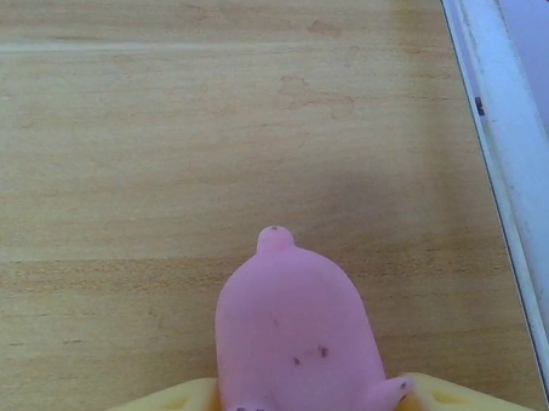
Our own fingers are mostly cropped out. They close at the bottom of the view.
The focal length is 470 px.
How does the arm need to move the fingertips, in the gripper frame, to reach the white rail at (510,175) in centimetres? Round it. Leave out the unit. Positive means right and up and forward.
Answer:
(+4, +4, +2)
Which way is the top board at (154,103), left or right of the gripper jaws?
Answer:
left
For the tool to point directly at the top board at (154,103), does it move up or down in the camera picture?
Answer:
up
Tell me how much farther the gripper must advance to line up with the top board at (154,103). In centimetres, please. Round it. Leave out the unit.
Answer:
6
